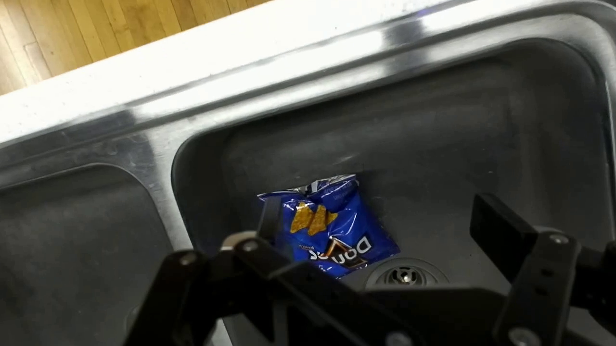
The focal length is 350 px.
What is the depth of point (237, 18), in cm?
27.4
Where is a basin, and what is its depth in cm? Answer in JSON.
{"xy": [488, 125], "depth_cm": 38.3}
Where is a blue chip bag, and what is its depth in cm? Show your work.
Location: (332, 234)
Edge pixels: (314, 181), (346, 273)
Size in pixels = √((346 - 314)² + (273 - 181)²) = 97 px
True size ≈ 11.7 cm
Distance = focal length × true size / size in pixels = 350 × 11.7 / 97 = 42.2 cm
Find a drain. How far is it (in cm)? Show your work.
Location: (409, 272)
Edge pixels: (370, 273), (439, 270)
Size in pixels = √((439 - 370)² + (273 - 270)²) = 69 px
True size ≈ 8.7 cm
Distance = focal length × true size / size in pixels = 350 × 8.7 / 69 = 44.1 cm
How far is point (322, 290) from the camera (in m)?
0.09
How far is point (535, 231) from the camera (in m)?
0.12
